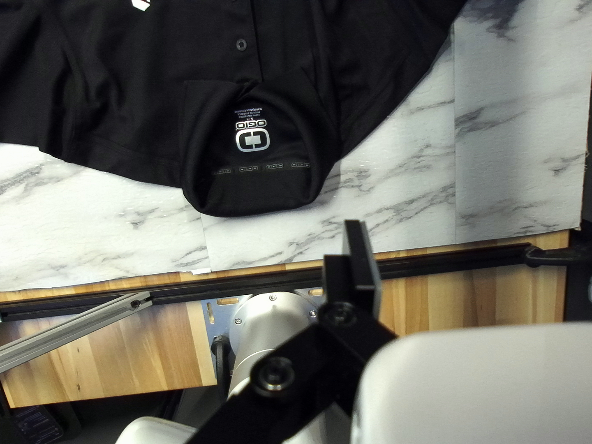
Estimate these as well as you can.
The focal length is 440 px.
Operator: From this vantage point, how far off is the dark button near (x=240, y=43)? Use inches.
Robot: 18.1 inches
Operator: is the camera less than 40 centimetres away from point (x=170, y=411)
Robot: no
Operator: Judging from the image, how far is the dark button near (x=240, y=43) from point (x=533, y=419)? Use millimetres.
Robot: 464 millimetres
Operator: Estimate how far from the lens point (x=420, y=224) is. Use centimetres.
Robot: 52.8 centimetres
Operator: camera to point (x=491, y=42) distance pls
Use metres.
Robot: 0.465 metres
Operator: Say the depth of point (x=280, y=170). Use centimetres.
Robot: 49.2 centimetres
